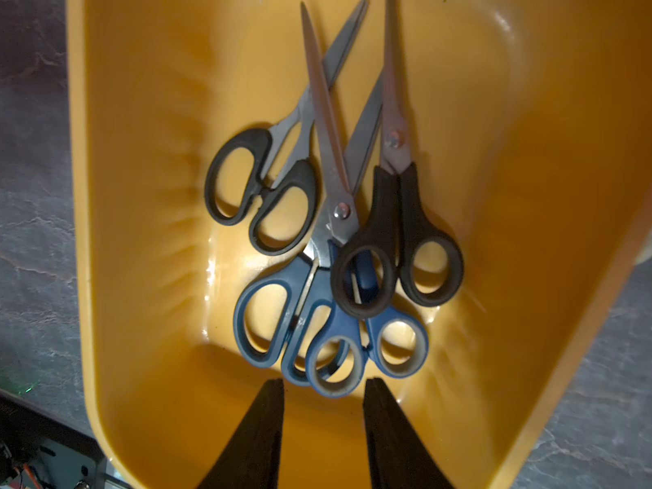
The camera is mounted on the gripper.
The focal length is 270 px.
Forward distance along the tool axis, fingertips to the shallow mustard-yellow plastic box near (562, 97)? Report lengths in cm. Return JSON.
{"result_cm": 4.3}

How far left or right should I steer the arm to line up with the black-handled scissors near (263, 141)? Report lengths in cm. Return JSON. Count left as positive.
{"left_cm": 2.9}

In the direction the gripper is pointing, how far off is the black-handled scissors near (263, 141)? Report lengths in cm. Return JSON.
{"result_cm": 8.0}

